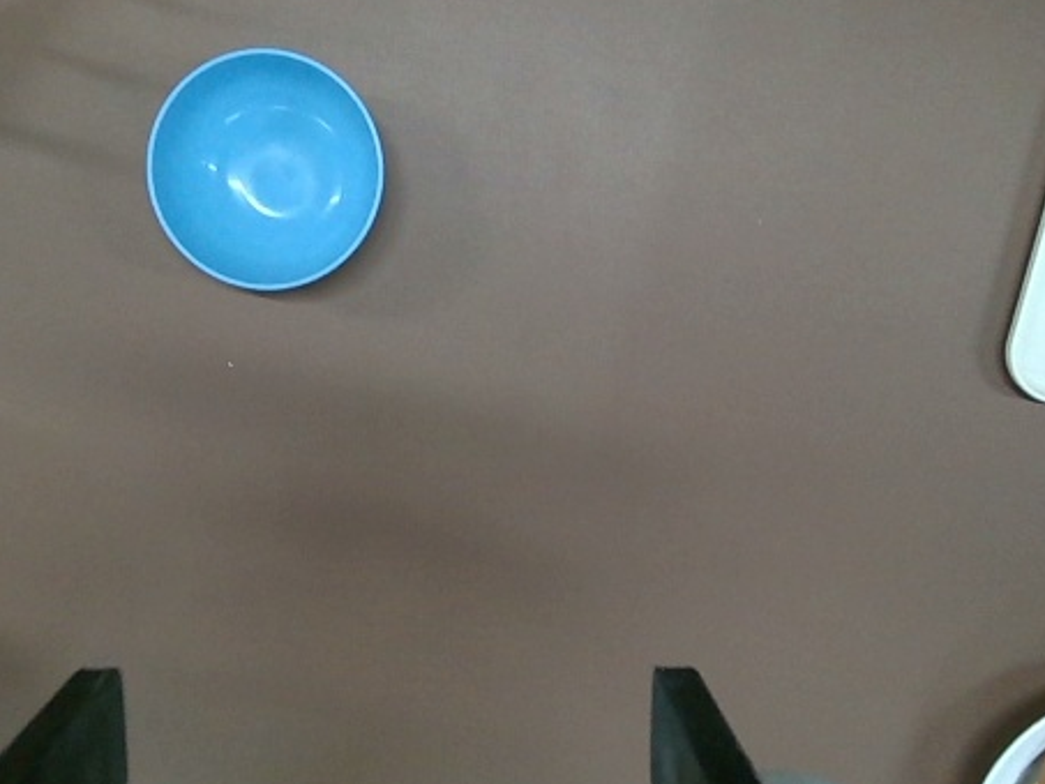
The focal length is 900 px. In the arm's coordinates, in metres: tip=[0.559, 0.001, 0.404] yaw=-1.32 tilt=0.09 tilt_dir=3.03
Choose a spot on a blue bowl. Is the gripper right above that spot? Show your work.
Blue bowl: at (264, 144)
Spot straight below the gripper: (451, 339)
Gap right in the picture ≈ -0.109 m
Gap up in the picture ≈ 0.123 m
Picture right, in the arm's axes = (cos(yaw), sin(yaw)) = (cos(-1.32), sin(-1.32)) = (0.248, -0.969)
Picture up, in the arm's axes = (-sin(yaw), cos(yaw)) = (0.969, 0.248)
Move = gap right × picture right + gap up × picture up = -0.109 × (0.248, -0.969) + 0.123 × (0.969, 0.248) = (0.092, 0.136) m
Goal = tip + move = (0.559, 0.001) + (0.092, 0.136) = (0.651, 0.137) m
Distance to move = √(0.092² + 0.136²) = 0.164 m
Lined up (within 0.02 m)? 0.164 ≥ 0.02, so no
